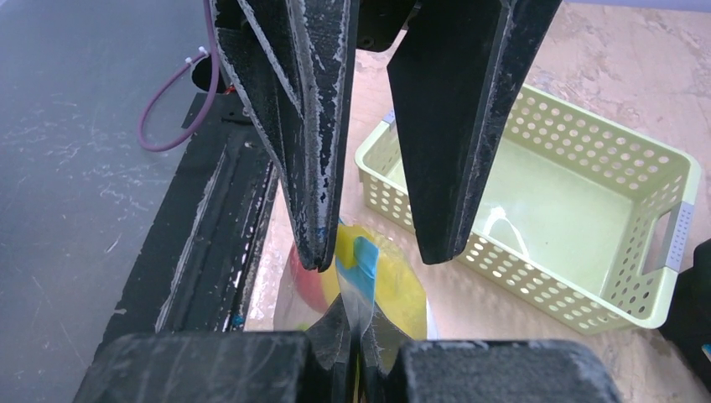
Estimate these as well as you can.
Quick one: depth of pixel (137, 81)?
A) 23.6 cm
B) 75.1 cm
C) 51.1 cm
D) 34.7 cm
Answer: C)
Estimate depth: pixel (107, 95).
A) 49.5 cm
B) 22.9 cm
Answer: A)
Next: pixel (246, 222) or pixel (594, 102), which is closer to the camera?
A) pixel (246, 222)
B) pixel (594, 102)
Answer: A)
How far does the camera sit from pixel (485, 195)?
A) 28.7 cm
B) 66.3 cm
C) 43.6 cm
Answer: C)
